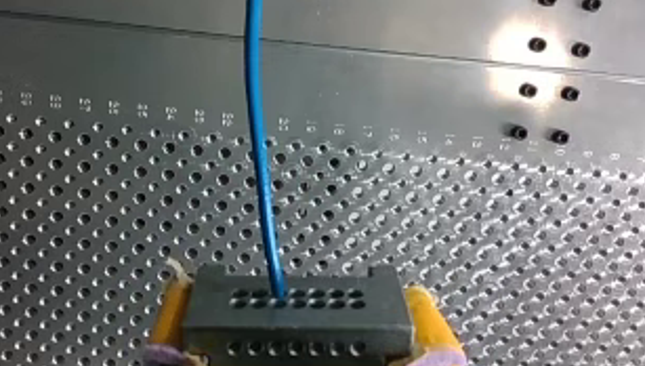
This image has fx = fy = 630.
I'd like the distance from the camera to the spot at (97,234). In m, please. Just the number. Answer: 0.467
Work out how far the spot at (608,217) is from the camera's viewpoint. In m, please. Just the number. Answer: 0.488
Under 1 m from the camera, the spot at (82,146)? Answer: Yes.
